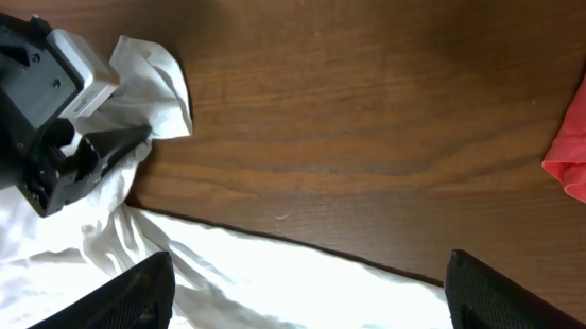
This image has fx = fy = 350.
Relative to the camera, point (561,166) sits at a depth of 223 mm.
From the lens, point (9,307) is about 379 mm away.
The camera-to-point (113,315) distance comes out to 70 mm.
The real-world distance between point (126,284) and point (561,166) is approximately 263 mm.
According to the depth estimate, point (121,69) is 327 mm from the camera.
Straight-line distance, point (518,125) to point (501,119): 12 mm.
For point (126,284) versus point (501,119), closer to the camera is point (126,284).
